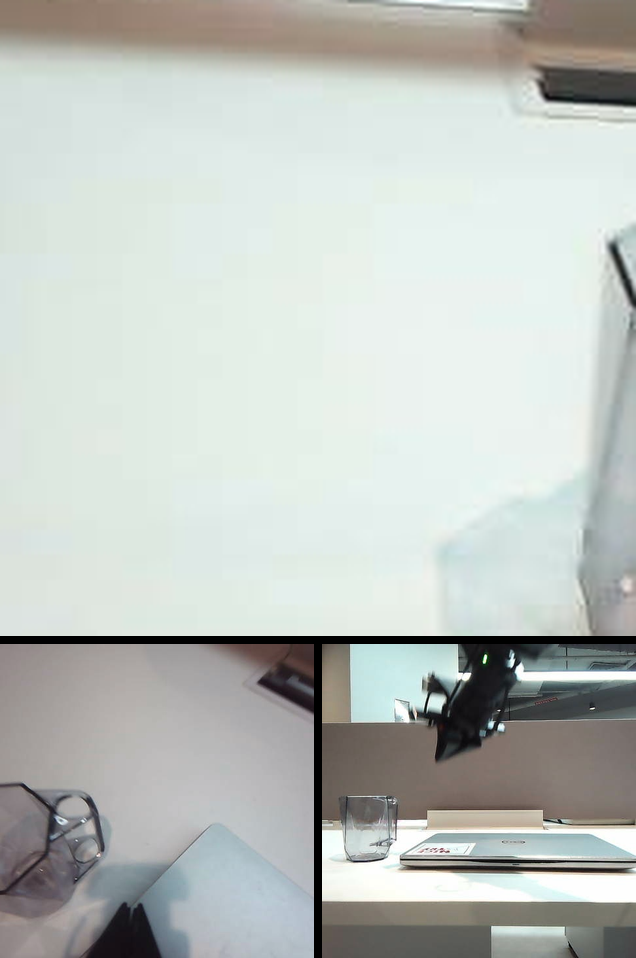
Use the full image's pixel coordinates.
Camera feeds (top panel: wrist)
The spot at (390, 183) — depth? 57.9 cm.
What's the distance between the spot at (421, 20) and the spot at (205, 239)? 28.4 cm.
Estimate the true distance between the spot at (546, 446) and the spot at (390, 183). 18.9 cm.
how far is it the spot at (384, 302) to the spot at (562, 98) 22.6 cm.
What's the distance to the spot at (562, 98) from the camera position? 67.2 cm.
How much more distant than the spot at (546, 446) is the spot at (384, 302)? 7.3 cm.
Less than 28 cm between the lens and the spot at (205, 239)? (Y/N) N.
